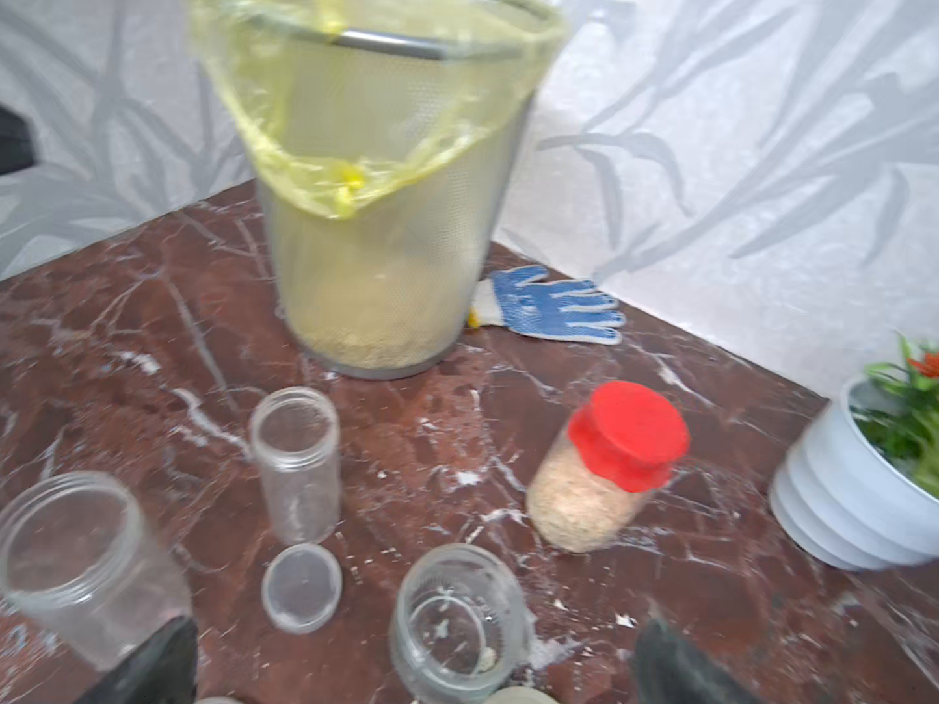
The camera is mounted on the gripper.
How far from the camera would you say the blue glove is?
0.573 metres.
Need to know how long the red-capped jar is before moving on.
0.134 metres.
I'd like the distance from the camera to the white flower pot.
0.338 metres.
